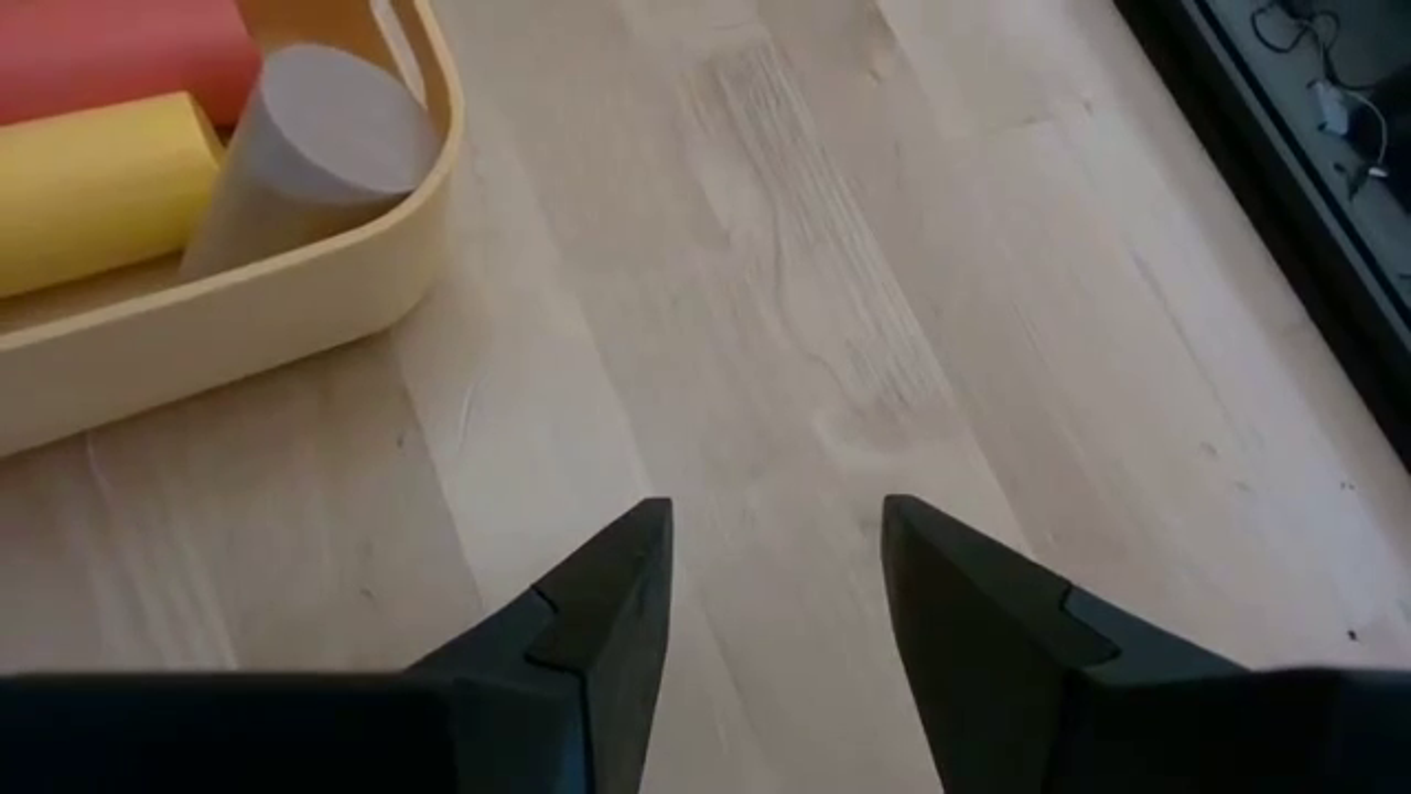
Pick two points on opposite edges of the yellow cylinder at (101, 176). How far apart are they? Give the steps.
Real size ≈ 3.0 cm
Opposite edges: (89, 112), (119, 265)
Size in the image = √((119 − 89)² + (265 − 112)²) = 156 px
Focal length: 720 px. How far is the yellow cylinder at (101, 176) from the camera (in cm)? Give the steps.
Depth = focal length × real size ÷ size in the image = 720 × 3.0 ÷ 156 = 13.8 cm
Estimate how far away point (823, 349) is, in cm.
20.2
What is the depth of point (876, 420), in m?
0.199
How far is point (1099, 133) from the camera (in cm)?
26.1
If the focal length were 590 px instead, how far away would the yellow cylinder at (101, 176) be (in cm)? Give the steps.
Depth = focal length × real size ÷ size in the image = 590 × 3.0 ÷ 156 = 11.3 cm
